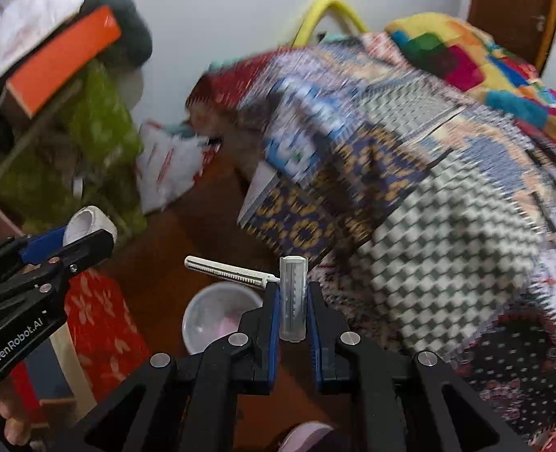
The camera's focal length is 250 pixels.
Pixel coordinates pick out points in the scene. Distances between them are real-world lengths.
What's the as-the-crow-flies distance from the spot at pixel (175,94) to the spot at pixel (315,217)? About 37.1 inches, straight-line.
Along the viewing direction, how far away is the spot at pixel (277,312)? Depth: 3.7 inches.
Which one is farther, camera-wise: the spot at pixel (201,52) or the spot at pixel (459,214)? It's the spot at pixel (201,52).
